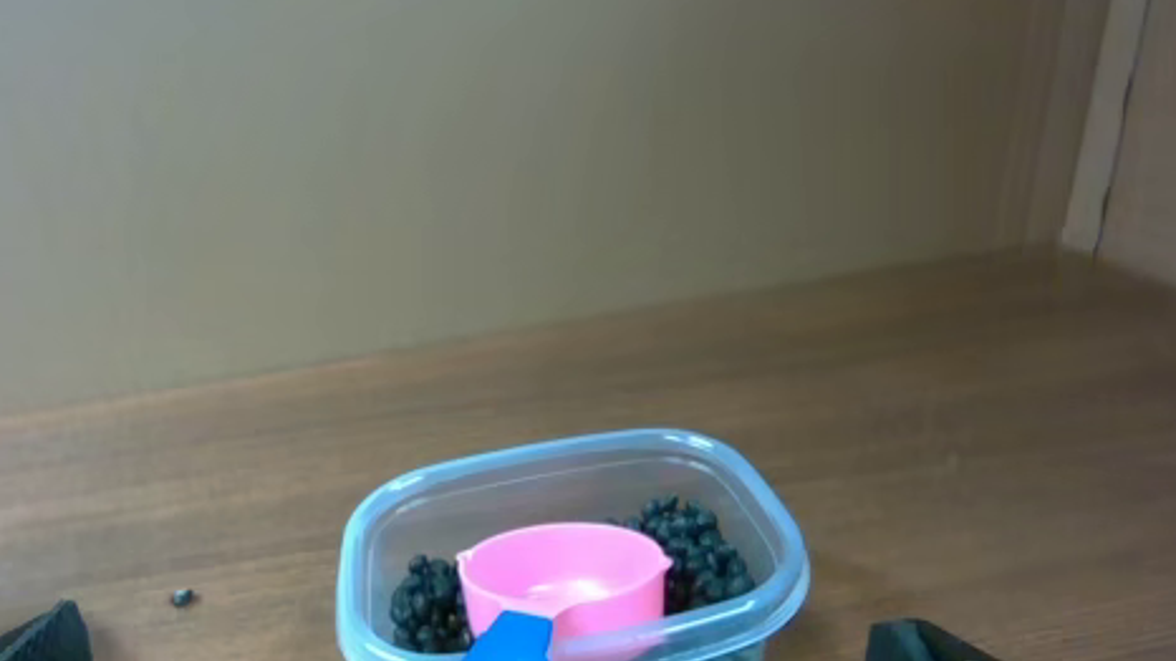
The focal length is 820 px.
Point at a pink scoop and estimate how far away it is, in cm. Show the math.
Position in the image: (574, 573)
Opposite edges: (466, 597), (670, 563)
Size in the image = √((670 - 466)² + (597 - 563)²) = 207 px
Actual size ≈ 7.1 cm
Distance = focal length · actual size / size in the image = 820 · 7.1 / 207 = 28.1 cm
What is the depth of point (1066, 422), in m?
0.441
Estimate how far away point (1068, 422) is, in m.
0.440
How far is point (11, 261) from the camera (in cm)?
57.3
